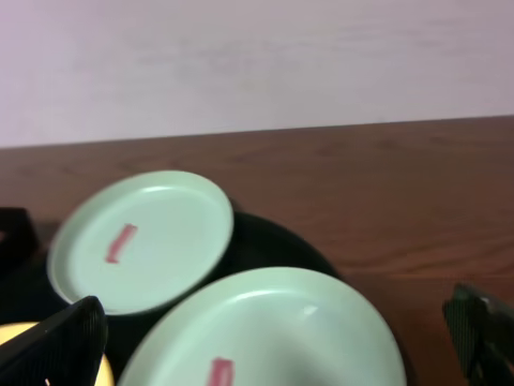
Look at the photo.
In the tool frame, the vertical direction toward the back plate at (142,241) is down.
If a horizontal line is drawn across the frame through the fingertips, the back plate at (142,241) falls above it.
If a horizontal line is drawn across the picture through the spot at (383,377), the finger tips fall above it.
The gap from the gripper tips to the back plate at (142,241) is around 30.2 cm.
